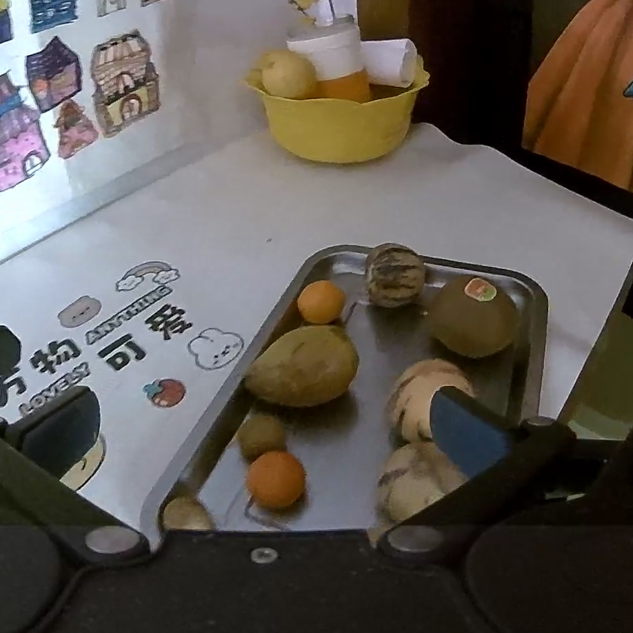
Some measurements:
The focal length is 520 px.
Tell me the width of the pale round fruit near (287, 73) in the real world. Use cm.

5.6 centimeters.

